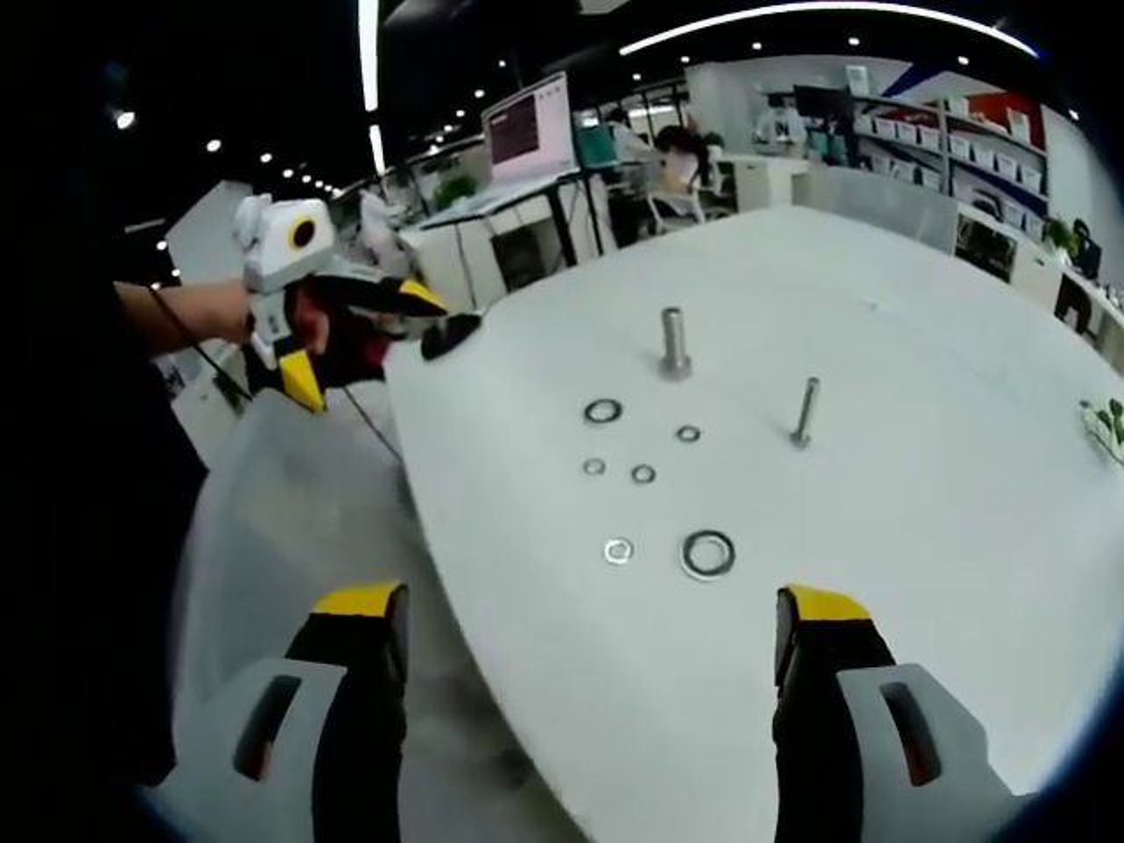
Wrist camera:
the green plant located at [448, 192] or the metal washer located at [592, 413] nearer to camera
The metal washer.
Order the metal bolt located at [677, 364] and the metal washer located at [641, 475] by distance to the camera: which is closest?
The metal washer.
